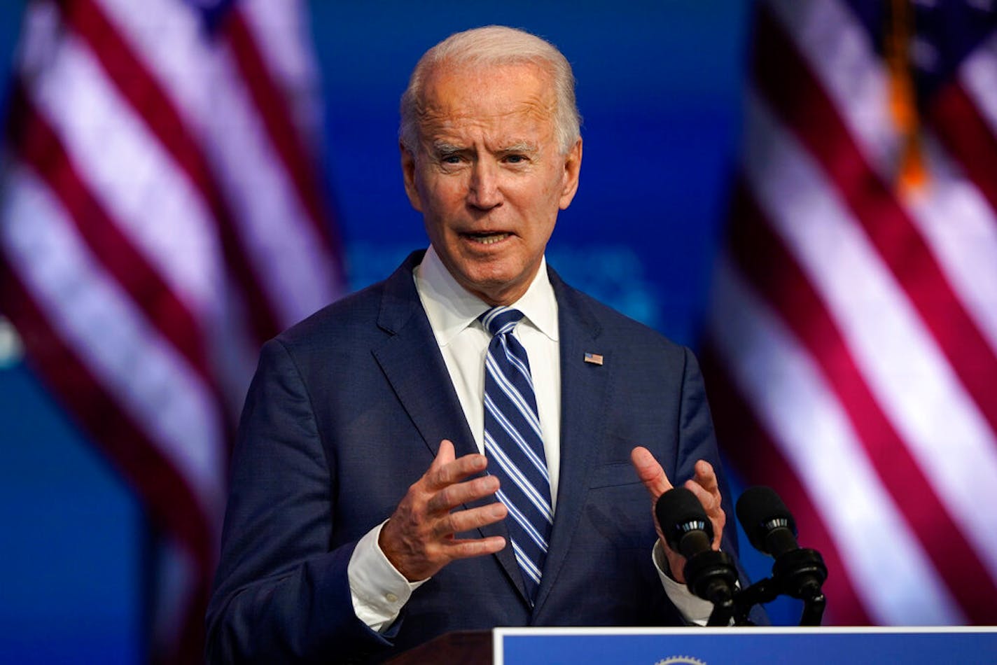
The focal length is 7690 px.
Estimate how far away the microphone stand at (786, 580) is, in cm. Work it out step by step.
Opposite edges: (732, 598), (826, 598)
True size parallel to the image plane ≈ 8.8 cm
Size in the image = 826 - 732 = 94 px
Distance = focal length * true size / size in the image = 7690 * 8.8 / 94 = 719.9 cm
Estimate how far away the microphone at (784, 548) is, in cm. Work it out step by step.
Opposite edges: (748, 488), (820, 625)
True size parallel to the image plane ≈ 14.6 cm
Size in the image = sqrt((820 - 748)^2 + (625 - 488)^2) = 155 px
Distance = focal length * true size / size in the image = 7690 * 14.6 / 155 = 724.3 cm
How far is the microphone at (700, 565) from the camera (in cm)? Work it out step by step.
Opposite edges: (673, 487), (734, 624)
True size parallel to the image plane ≈ 14.0 cm
Size in the image = sqrt((734 - 673)^2 + (624 - 487)^2) = 150 px
Distance = focal length * true size / size in the image = 7690 * 14.0 / 150 = 717.7 cm
